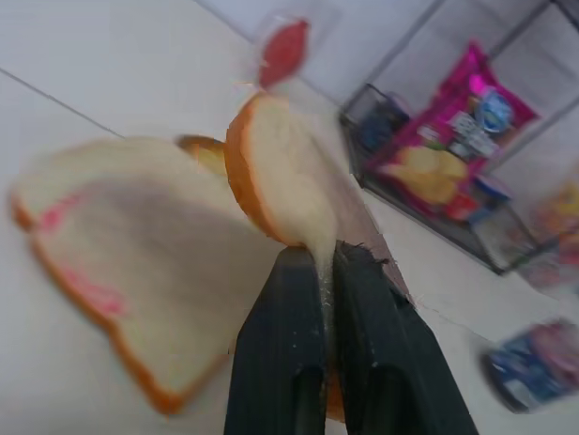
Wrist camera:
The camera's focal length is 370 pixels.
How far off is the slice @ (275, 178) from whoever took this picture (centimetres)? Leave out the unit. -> 10.0
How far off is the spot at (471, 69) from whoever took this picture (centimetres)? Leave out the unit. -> 42.0
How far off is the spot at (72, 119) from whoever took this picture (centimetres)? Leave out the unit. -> 23.3
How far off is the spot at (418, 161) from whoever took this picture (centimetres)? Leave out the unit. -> 45.3
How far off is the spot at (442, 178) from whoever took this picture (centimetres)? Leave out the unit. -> 46.5
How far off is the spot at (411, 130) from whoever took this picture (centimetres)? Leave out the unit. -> 45.8
